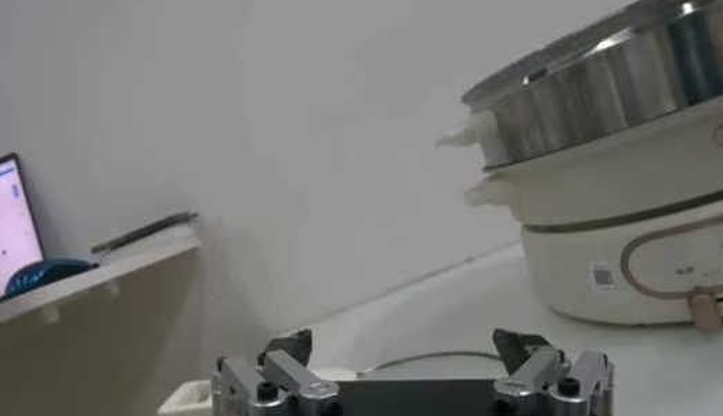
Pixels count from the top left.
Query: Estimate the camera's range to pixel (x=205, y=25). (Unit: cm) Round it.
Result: 76 centimeters
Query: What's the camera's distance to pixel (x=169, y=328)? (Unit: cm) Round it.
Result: 82 centimeters
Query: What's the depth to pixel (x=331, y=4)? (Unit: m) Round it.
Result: 0.73 meters
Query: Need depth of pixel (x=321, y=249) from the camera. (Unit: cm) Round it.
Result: 77 centimeters
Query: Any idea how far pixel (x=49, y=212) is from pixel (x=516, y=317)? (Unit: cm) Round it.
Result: 81 centimeters
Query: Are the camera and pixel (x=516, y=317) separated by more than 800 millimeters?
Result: no
